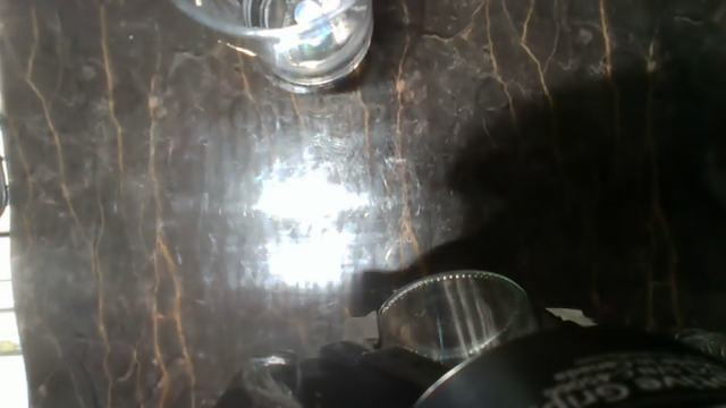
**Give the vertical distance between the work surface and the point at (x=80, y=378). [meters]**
Roughly 0.000 meters

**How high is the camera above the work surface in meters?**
Roughly 0.306 meters

